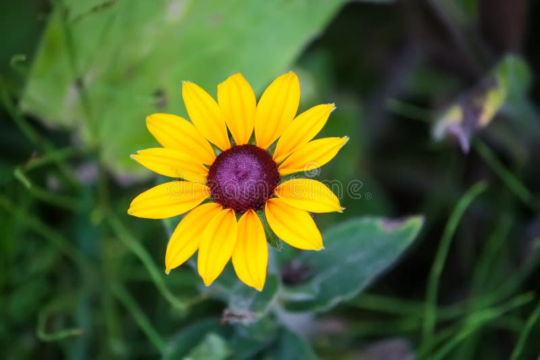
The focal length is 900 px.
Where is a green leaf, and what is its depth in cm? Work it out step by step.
Pixel: (352, 259)
Edge pixels: (288, 305), (419, 216)
Apparent size = sqrt((419 - 288)**2 + (305 - 216)**2) = 158 px
Real size ~ 4.7 cm
Depth = focal length * real size / apparent size = 900 * 4.7 / 158 = 26.8 cm
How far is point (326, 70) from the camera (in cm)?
36.6
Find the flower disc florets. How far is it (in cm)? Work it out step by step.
Pixel: (243, 177)
Edge pixels: (210, 190), (277, 165)
Apparent size = sqrt((277 - 210)**2 + (190 - 165)**2) = 72 px
Real size ~ 1.8 cm
Depth = focal length * real size / apparent size = 900 * 1.8 / 72 = 22.5 cm
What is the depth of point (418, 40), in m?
0.363
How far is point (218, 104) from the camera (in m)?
0.236
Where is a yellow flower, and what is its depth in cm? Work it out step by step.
Pixel: (239, 175)
Edge pixels: (168, 271), (298, 78)
Apparent size = sqrt((298 - 168)**2 + (271 - 78)**2) = 233 px
Real size ~ 5.9 cm
Depth = focal length * real size / apparent size = 900 * 5.9 / 233 = 22.8 cm
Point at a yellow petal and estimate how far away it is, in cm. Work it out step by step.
Pixel: (169, 200)
Edge pixels: (127, 210), (209, 189)
Apparent size = sqrt((209 - 127)**2 + (210 - 189)**2) = 85 px
Real size ~ 2.1 cm
Depth = focal length * real size / apparent size = 900 * 2.1 / 85 = 22.2 cm
